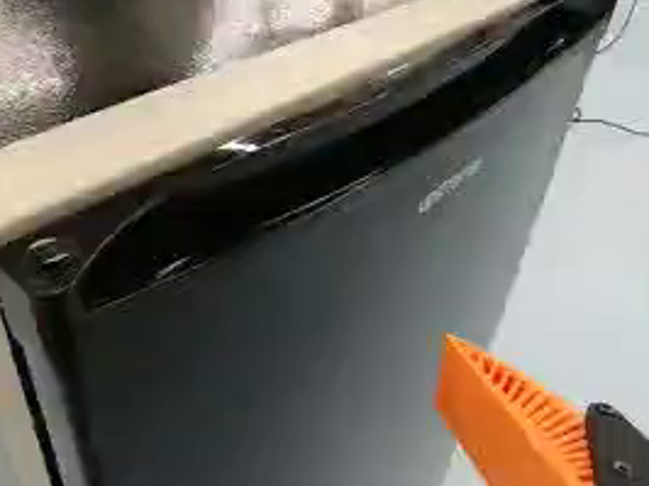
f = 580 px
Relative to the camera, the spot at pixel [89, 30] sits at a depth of 320 mm.
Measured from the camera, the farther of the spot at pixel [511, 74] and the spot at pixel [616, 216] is the spot at pixel [616, 216].
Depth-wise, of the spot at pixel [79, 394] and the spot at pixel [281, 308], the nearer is the spot at pixel [79, 394].
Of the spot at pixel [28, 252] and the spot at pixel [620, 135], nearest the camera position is the spot at pixel [28, 252].
